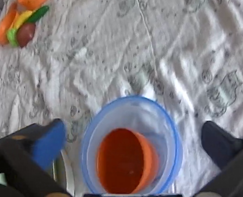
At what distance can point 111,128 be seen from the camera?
251 mm

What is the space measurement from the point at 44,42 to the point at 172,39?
0.259 meters

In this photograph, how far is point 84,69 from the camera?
36.3 centimetres

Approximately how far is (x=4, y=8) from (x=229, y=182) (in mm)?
738

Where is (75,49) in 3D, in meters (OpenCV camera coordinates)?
(-0.071, -0.076, 0.391)

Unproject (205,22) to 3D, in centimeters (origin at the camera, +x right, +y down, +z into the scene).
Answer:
(9.5, -8.5, 27.1)

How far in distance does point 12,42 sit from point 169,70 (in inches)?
14.73

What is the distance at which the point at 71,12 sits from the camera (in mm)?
428

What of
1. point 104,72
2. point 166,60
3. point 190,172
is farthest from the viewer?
point 104,72

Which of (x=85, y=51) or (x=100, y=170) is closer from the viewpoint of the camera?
(x=100, y=170)

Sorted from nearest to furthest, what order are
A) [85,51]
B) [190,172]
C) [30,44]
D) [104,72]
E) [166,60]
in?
[190,172], [166,60], [104,72], [85,51], [30,44]

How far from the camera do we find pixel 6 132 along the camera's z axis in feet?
1.428

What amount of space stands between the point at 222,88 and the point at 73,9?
1.001ft

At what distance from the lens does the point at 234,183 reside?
0.065 metres

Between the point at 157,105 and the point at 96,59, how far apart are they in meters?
0.154

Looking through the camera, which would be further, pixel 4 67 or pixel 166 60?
pixel 4 67

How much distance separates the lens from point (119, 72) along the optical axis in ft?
1.059

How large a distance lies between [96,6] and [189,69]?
21.5 cm

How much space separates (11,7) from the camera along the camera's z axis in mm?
611

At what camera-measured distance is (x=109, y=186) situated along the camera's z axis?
236mm

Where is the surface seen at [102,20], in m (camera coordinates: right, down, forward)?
(-0.029, -0.120, 0.380)

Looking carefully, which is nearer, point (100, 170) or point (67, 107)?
point (100, 170)

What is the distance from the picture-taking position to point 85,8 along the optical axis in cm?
41.4
